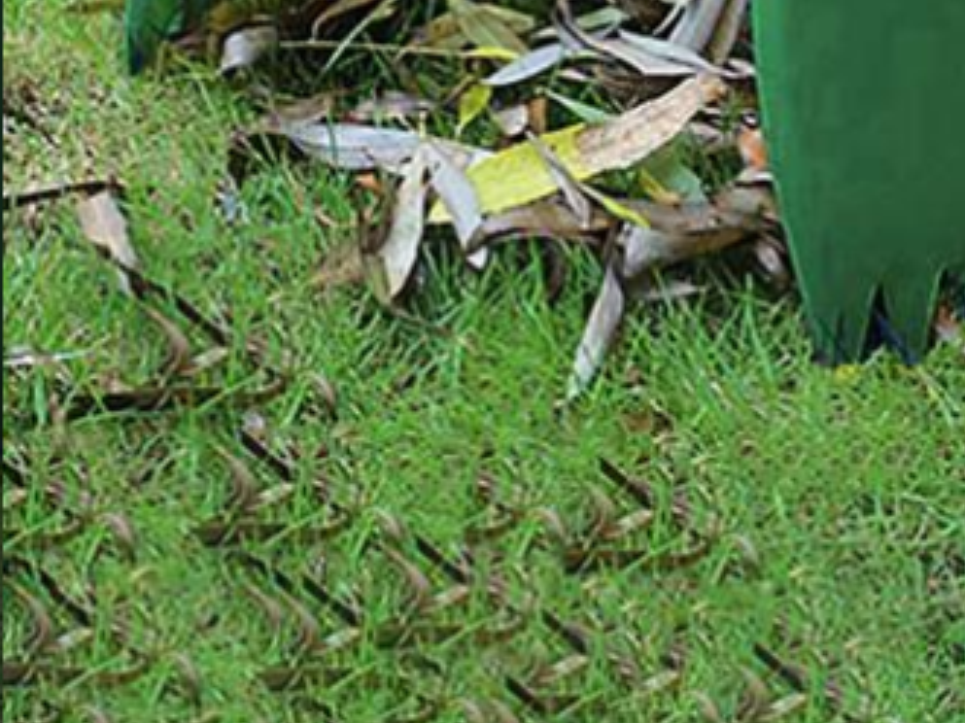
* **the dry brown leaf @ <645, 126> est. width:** 0.02 m
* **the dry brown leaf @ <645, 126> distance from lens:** 1.48 m
